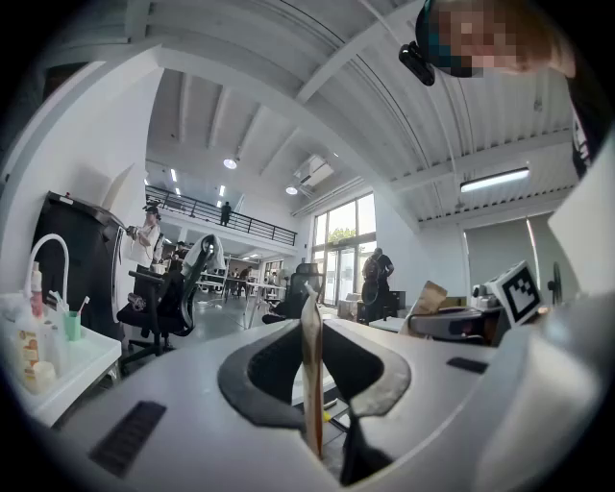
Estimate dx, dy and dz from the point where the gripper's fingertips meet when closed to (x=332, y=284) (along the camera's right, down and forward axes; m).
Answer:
(0.888, 1.392, 5.199)

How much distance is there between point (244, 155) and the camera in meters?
5.261

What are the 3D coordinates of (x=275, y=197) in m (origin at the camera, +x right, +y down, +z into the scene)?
(-1.692, -2.465, 6.930)

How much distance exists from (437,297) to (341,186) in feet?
18.050

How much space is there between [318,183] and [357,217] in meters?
2.391

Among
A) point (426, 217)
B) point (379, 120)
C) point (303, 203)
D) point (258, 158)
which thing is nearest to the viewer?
point (379, 120)

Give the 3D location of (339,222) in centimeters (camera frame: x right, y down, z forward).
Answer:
(124.2, -98.6, 577.0)

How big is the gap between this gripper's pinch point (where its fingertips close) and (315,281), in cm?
175.9

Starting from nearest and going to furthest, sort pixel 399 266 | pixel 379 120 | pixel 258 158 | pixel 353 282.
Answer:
pixel 379 120
pixel 399 266
pixel 353 282
pixel 258 158

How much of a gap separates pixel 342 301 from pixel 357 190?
390.2 centimetres

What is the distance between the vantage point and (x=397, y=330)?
115.9 centimetres

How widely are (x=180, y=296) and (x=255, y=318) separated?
2223 mm

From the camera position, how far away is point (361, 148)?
58.93 inches

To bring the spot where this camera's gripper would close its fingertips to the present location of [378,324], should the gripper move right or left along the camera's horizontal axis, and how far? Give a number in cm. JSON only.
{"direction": "right", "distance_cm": 74.7}

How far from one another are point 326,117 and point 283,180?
5.843 metres

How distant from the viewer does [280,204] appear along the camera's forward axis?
7.121m

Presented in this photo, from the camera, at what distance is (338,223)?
19.033ft

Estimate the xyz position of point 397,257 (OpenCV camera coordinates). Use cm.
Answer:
(242.7, 28.7, 362.7)

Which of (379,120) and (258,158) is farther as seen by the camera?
(258,158)

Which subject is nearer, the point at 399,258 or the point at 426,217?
the point at 426,217

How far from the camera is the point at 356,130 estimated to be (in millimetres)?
1394

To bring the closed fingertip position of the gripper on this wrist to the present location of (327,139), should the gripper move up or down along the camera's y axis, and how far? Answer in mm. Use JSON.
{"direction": "up", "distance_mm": 1202}

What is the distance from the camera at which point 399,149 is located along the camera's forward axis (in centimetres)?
151.6

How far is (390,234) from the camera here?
391.3 cm

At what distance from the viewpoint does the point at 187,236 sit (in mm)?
4914

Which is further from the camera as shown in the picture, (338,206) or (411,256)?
(338,206)

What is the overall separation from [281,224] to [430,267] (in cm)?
619.2
